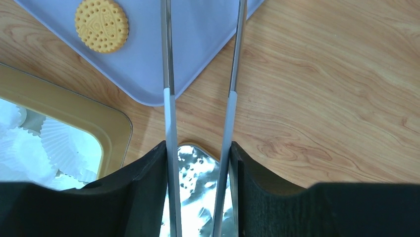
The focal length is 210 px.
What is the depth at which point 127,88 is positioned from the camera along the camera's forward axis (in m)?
0.21

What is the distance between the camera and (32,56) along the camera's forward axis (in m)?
0.22

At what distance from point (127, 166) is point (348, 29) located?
0.21m

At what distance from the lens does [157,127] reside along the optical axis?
234mm

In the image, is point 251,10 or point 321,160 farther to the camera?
point 321,160

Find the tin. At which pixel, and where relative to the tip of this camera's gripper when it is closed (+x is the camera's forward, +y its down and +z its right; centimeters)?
[74, 103], offset (5.5, -3.2, -12.2)

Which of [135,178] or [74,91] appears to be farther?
[74,91]

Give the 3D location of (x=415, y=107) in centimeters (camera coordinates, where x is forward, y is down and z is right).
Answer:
(20.8, -1.0, 20.4)

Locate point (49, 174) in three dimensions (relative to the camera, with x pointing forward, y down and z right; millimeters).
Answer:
(246, 67, -185)

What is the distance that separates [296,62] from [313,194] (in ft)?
0.62

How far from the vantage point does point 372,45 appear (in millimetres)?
193

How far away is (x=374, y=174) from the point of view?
23.4cm

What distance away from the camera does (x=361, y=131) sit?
0.719ft

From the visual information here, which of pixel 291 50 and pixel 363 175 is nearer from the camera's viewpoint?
pixel 291 50

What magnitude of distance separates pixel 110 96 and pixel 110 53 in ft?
0.15

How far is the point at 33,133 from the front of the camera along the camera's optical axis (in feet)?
0.72

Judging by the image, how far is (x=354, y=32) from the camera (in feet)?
0.63

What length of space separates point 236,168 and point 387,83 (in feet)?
0.63
